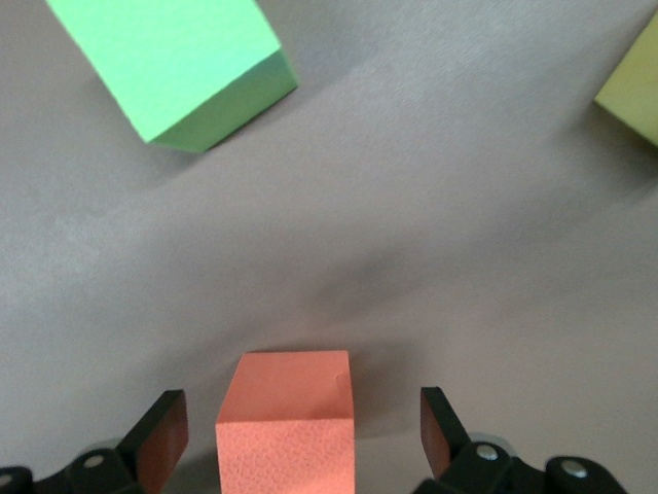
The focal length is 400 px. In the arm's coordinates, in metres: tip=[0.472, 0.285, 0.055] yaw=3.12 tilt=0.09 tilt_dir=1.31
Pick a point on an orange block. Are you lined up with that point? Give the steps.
Orange block: pixel (286, 417)
Going straight down, the gripper lands at: (313, 335)
Error right in the image ≈ -0.007 m
Error up in the image ≈ -0.008 m
Image right, in the arm's axes = (cos(yaw), sin(yaw)) = (cos(3.12), sin(3.12)) = (-1.000, 0.022)
Image up, in the arm's axes = (-sin(yaw), cos(yaw)) = (-0.022, -1.000)
Move = error right × image right + error up × image up = -0.007 × (-1.000, 0.022) + (-0.008) × (-0.022, -1.000) = (0.007, 0.008) m
Target = tip + move = (0.472, 0.285) + (0.007, 0.008) = (0.479, 0.293) m
Length of the move = √(0.007² + 0.008²) = 0.011 m
Lined up (within 0.02 m)? 0.011 < 0.02, so yes
